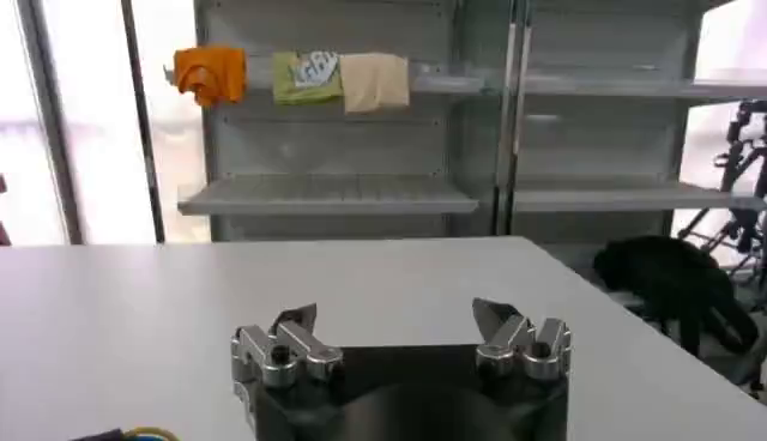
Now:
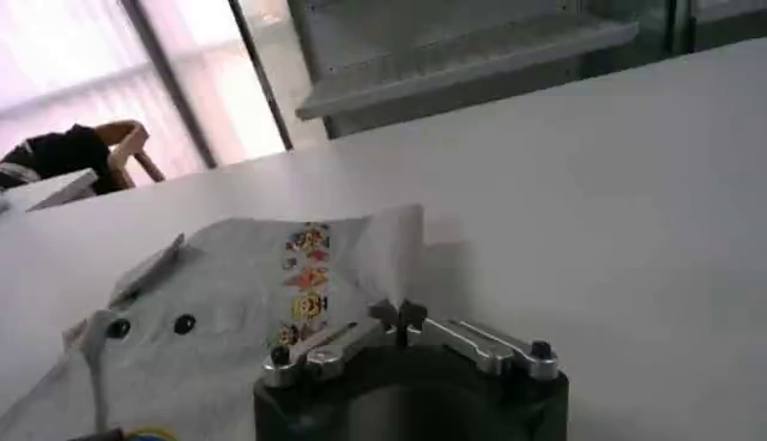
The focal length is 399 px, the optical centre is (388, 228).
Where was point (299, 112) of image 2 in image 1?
[182, 205]
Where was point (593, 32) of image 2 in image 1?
[446, 200]
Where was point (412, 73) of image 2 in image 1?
[297, 197]
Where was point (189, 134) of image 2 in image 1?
[59, 199]
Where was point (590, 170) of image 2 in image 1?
[363, 311]
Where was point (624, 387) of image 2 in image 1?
out of view
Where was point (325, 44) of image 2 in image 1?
[228, 152]
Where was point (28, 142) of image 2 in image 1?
out of view
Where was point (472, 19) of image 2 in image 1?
[362, 165]
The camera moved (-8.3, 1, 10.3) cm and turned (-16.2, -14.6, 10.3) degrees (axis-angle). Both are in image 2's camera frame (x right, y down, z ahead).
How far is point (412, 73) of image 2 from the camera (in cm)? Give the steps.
Match in image 1: (297, 197)
Lens distortion: small
Corrected for the turn = (297, 197) rotated by (16.2, 14.6, -10.3) degrees = (383, 89)
Disparity in x = 383 - 412 = -29 px
Pixels from centre = 383 - 388 = -5 px
Depth = (focal length * move right - pixels from centre * move ahead) / disparity = (399 * (-8.3) - (-5) * 10.3) / (-29) = (-3311.7 - (-51.5)) / (-29) = -3260.2 / (-29) = 112.4 cm
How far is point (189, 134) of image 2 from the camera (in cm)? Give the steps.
Match in image 1: (59, 199)
Lens distortion: small
Corrected for the turn = (59, 199) rotated by (16.2, 14.6, -10.3) degrees = (185, 140)
Disparity in y = 140 - 134 = 6 px, too small to triangulate
Depth ≈ 184.6 cm
